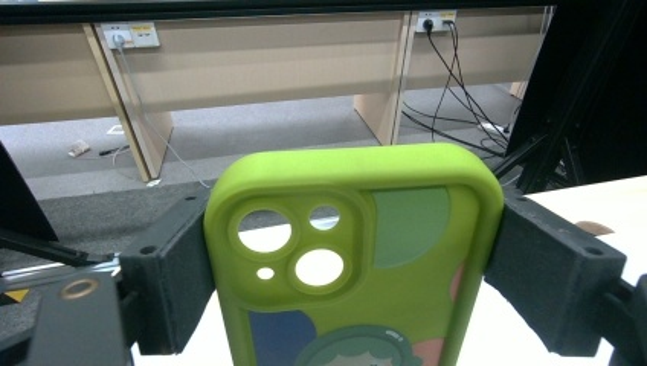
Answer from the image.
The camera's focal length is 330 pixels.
- lens-to-case at pixel column 359, row 229 distance: 8.4 centimeters
- the surface at column 295, row 180 z-depth: 7.7 centimeters
- the surface at column 298, row 351 z distance from camera: 10.0 centimeters
- the surface at column 267, row 308 depth from viewpoint: 9.2 centimeters
- farther one between the surface at column 254, row 99 and the surface at column 292, row 165: the surface at column 254, row 99
- est. distance the surface at column 342, row 17 to the case at pixel column 359, row 229: 142.5 centimeters
